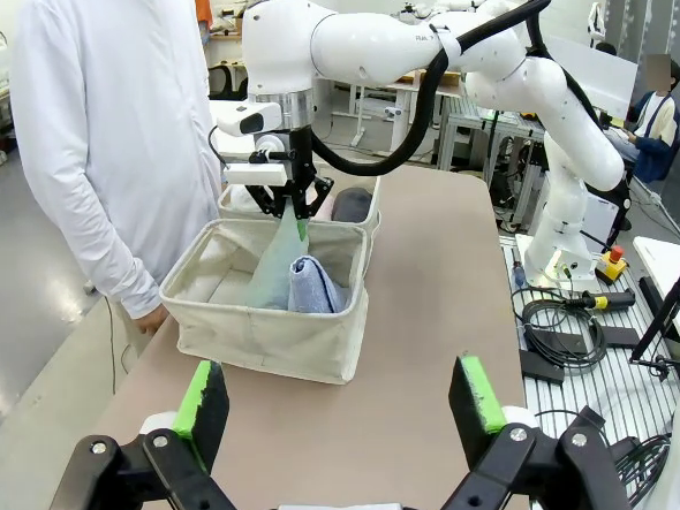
the point at (137, 228) depth (cm): 75.2
measured distance the point at (448, 196) to the point at (612, 226) (cm): 183.8
distance the point at (20, 260) to the point at (137, 228) (cm): 212.7
the point at (84, 379) z distance from camera (cm): 149.5
the point at (512, 473) ↔ the point at (591, 493) distance (cm): 2.1
nearer item, the point at (612, 226) vs the point at (448, 196): point at (448, 196)
depth at the point at (591, 493) (cm): 7.2
the point at (20, 260) observed depth (cm): 210.9
